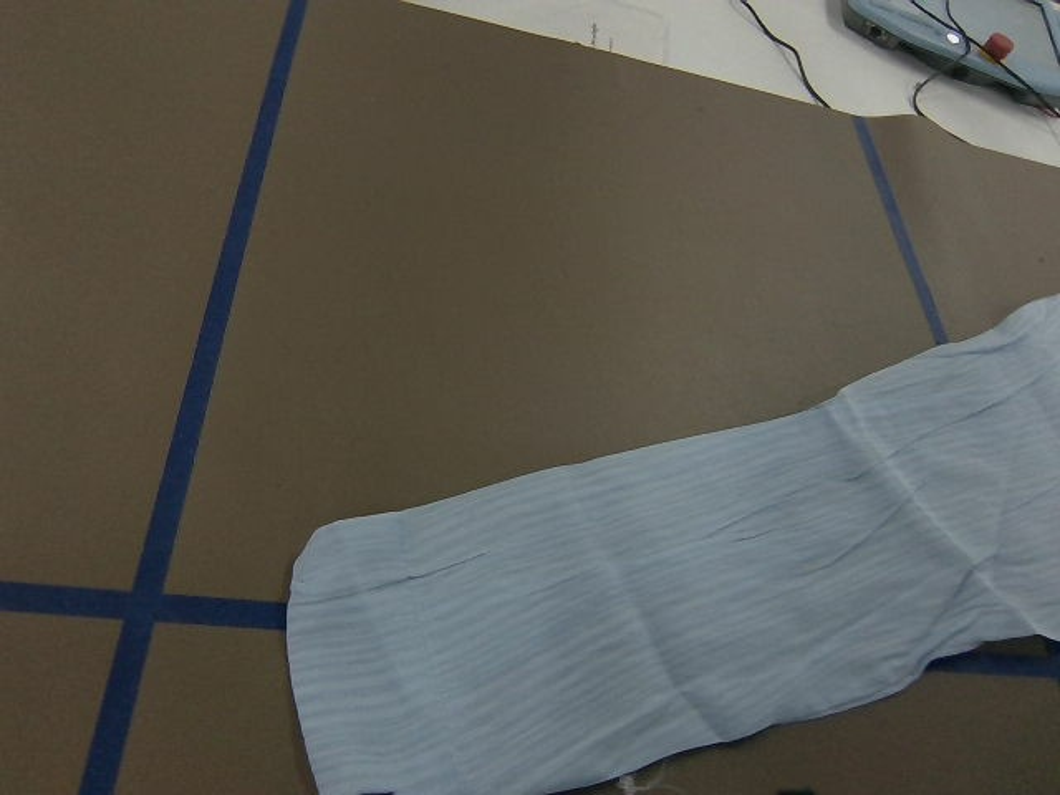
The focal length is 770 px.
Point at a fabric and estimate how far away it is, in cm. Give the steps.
Position in the image: (550, 630)
Edge pixels: (658, 445), (749, 733)
Apparent span = √((749 - 658)² + (733 - 445)²) = 302 px
Physical span ≈ 12.9 cm
Depth = focal length × physical span / apparent span = 770 × 12.9 / 302 = 32.9 cm
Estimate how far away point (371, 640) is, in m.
0.284
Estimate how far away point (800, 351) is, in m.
0.428
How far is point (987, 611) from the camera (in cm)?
36.8
